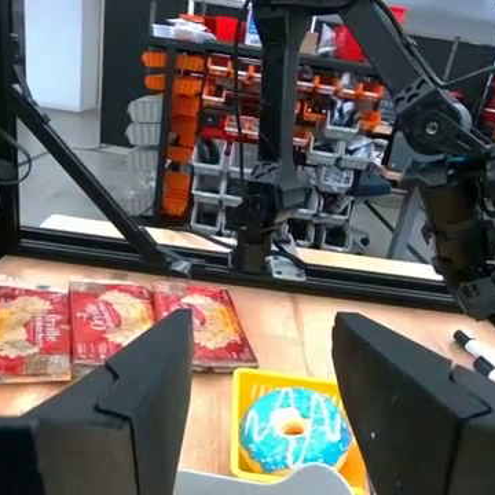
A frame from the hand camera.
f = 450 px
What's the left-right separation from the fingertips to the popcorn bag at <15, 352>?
left: 8 in

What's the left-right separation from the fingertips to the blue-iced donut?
right: 2 in

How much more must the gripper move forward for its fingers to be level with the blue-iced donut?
about 6 in

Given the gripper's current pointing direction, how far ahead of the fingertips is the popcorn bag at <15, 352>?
about 10 in

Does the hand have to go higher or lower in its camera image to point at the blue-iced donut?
down

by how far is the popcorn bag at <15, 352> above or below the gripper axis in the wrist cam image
down: 7 in

